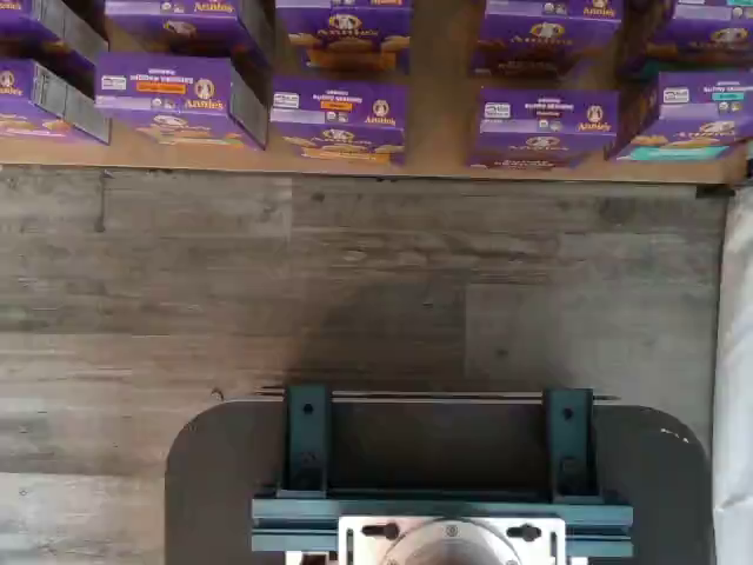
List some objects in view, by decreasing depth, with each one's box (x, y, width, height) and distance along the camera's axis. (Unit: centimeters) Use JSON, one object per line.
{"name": "purple snack box", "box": [276, 0, 137, 72], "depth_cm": 79.9}
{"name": "purple snack box", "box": [0, 0, 108, 91], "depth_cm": 79.3}
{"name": "purple snack box", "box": [472, 0, 150, 77], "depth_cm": 78.3}
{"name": "purple snack box", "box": [621, 0, 132, 73], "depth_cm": 75.9}
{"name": "purple snack box", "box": [0, 59, 111, 85], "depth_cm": 75.4}
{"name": "purple snack box", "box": [96, 53, 172, 96], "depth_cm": 73.3}
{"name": "purple snack box", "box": [271, 78, 136, 86], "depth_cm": 73.0}
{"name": "purple snack box", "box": [471, 88, 147, 82], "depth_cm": 72.3}
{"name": "purple snack box", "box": [607, 71, 146, 90], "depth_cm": 72.2}

